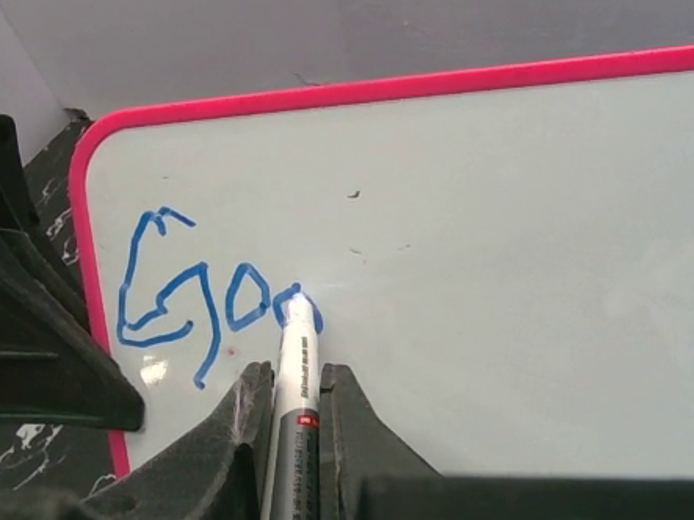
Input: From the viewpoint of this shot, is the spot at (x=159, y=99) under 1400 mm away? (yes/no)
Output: Yes.
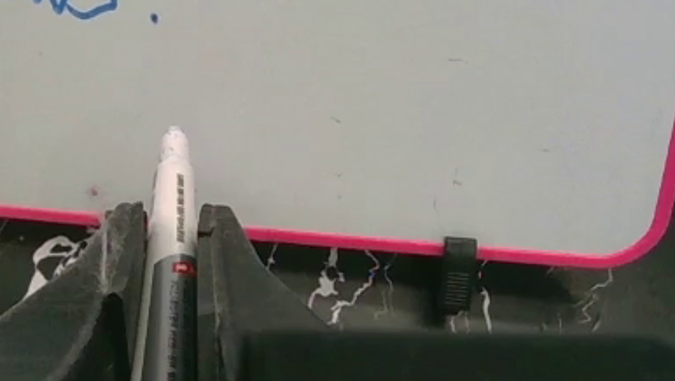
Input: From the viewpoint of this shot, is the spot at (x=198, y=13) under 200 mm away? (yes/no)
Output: No.
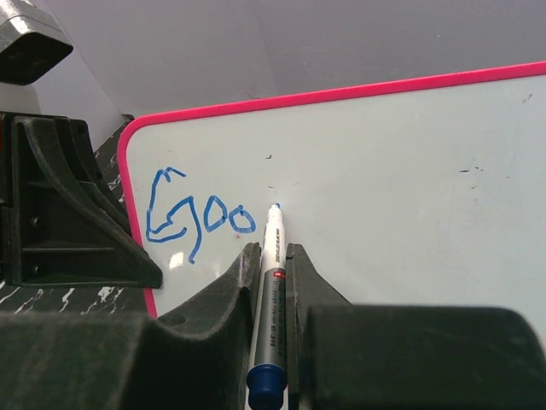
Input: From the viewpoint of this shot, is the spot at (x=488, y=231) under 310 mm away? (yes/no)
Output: Yes.
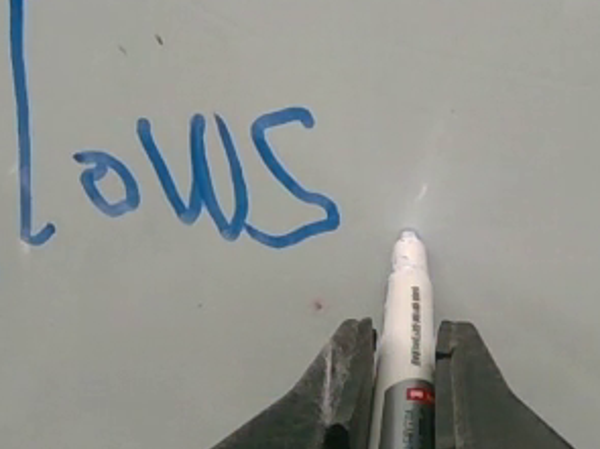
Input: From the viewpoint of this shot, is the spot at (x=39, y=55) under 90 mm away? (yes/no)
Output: No.
